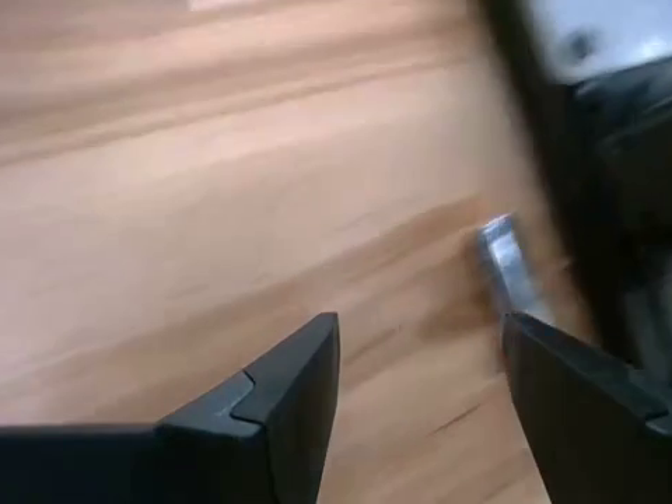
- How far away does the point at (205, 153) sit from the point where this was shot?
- 13.7 centimeters
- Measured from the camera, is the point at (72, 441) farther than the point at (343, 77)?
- No
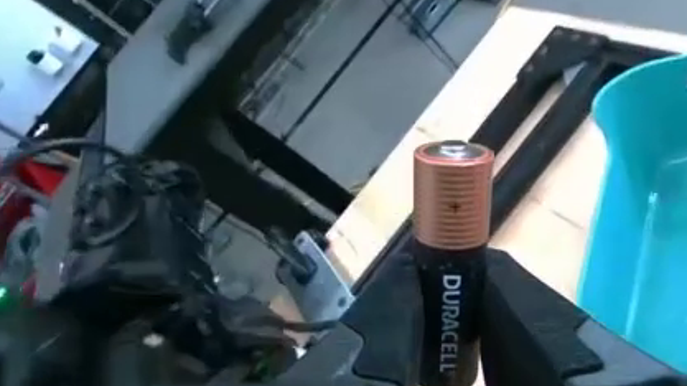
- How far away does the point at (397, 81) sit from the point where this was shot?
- 233.8 centimeters
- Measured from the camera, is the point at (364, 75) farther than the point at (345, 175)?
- Yes
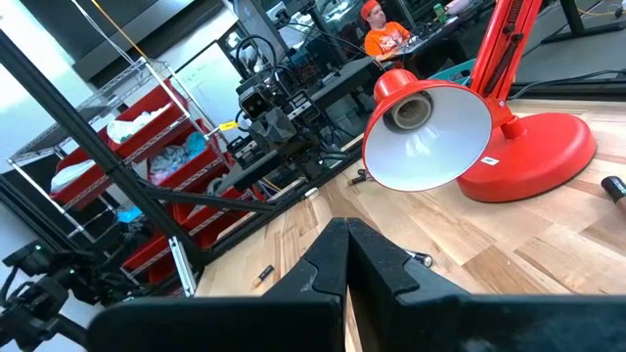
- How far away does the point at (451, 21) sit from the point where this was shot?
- 202.7 centimeters
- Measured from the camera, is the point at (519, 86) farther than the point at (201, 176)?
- No
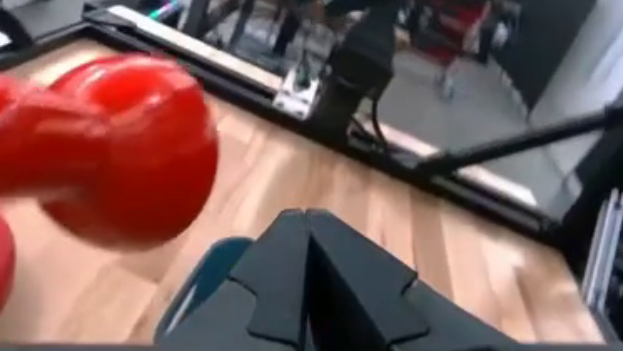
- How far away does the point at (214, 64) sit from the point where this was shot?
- 80.4 centimeters
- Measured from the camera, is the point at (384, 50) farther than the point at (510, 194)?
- No
